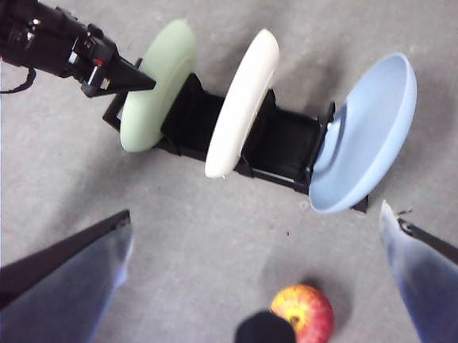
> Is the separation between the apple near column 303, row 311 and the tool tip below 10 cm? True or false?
false
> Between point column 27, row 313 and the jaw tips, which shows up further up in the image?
the jaw tips
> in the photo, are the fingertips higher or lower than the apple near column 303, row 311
higher
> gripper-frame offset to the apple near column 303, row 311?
4.6 cm right, then 21.9 cm down, then 17.3 cm forward
